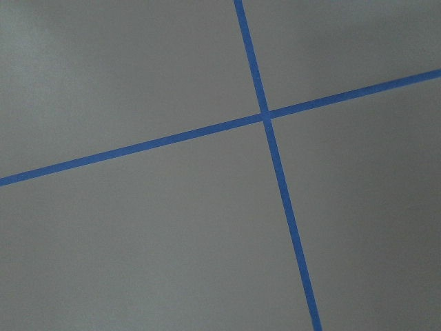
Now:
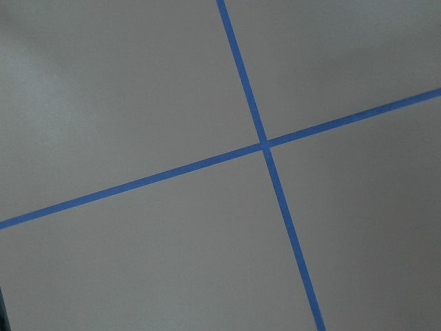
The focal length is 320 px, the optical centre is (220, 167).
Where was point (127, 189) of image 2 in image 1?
[120, 154]
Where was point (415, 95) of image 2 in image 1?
[424, 72]
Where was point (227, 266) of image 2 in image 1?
[219, 238]
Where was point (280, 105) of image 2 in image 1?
[284, 74]
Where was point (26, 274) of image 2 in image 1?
[10, 238]
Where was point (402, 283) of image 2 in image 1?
[396, 263]
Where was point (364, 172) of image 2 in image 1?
[366, 150]
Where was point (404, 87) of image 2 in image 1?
[413, 64]
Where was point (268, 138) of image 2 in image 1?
[269, 109]
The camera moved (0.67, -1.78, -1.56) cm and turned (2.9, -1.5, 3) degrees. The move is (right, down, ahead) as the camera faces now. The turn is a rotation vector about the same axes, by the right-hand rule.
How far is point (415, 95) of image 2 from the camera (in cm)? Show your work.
Match in image 1: (424, 72)
Lens distortion: small
Without the rotation = (424, 72) rotated by (-2.9, 1.5, -3) degrees = (428, 77)
Disparity in y = 77 − 95 = -18 px
Pixels from centre = 77 − 167 = -90 px
Depth = (focal length × move down − pixels from centre × move ahead) / disparity = (320 × (-1.78) − (-90) × (-1.56)) / (-18) = (-569.6 − 140.4) / (-18) = -710 / (-18) = 39.4 cm
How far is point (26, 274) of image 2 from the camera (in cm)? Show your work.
Match in image 1: (10, 238)
Lens distortion: small
Without the rotation = (10, 238) rotated by (-2.9, 1.5, -3) degrees = (23, 265)
Disparity in y = 265 − 274 = -9 px, too small to triangulate
Depth ≈ 42.7 cm
